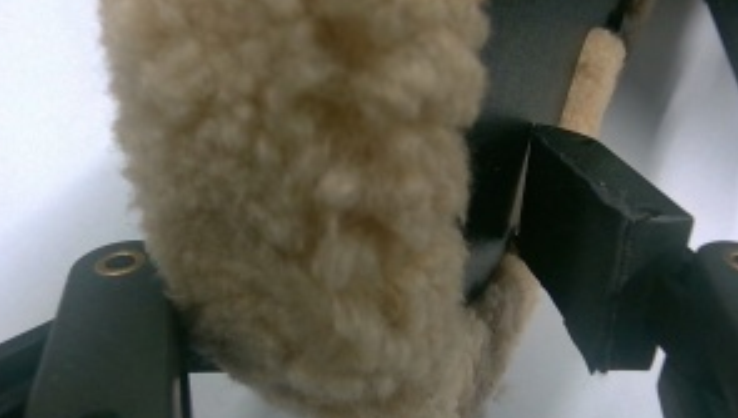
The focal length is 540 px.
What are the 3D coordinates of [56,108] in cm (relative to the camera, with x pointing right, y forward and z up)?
(-8.8, 15.0, 2.8)

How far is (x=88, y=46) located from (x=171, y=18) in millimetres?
129

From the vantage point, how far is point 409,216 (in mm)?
62

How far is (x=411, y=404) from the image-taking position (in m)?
0.072

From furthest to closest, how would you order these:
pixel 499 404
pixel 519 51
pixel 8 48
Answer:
pixel 8 48, pixel 499 404, pixel 519 51

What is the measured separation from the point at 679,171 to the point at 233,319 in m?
0.147

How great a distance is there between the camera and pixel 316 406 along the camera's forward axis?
0.074m

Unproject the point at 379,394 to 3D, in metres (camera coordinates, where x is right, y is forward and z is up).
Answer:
(0.001, 0.071, -0.024)

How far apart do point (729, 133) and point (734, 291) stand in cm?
13.5

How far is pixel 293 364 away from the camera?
0.231ft

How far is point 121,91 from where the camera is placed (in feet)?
0.202

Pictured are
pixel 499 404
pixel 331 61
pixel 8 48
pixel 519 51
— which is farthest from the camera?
pixel 8 48

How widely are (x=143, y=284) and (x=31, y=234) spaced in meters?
0.076

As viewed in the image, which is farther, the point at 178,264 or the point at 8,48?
the point at 8,48

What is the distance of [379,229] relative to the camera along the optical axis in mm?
63

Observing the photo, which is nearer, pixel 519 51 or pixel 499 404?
pixel 519 51

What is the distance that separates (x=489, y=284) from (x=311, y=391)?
0.042 meters

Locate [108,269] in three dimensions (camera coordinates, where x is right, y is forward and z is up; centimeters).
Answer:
(-3.6, 7.5, -0.8)

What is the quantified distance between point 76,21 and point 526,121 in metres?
0.150

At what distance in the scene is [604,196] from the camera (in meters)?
0.079

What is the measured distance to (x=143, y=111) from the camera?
6.1 cm

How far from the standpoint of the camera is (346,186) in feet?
0.199

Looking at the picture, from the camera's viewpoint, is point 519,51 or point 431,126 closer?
point 431,126
